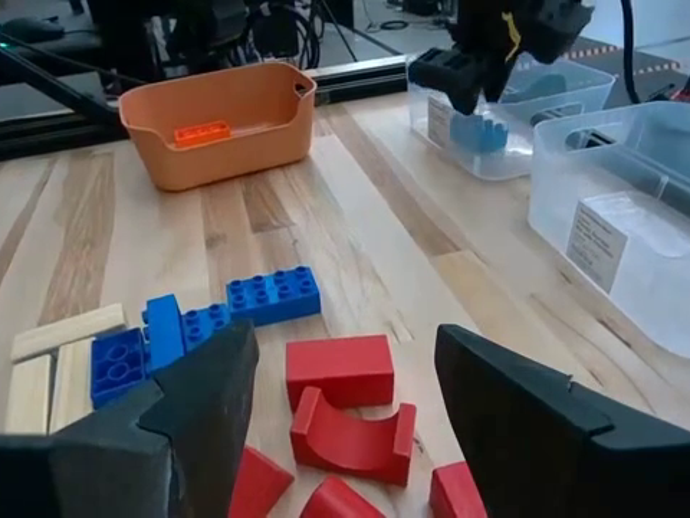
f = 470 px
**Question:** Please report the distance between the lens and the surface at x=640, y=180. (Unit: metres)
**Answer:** About 0.437 metres.

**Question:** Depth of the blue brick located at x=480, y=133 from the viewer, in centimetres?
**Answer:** About 46.2 centimetres.

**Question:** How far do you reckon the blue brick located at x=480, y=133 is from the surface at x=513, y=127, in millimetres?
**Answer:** About 29 millimetres.

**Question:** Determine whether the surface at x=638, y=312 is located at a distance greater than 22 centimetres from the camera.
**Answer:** Yes.

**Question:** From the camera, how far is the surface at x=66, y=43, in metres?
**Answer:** About 0.816 metres.

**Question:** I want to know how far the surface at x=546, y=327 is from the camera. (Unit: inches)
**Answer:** About 12.7 inches.

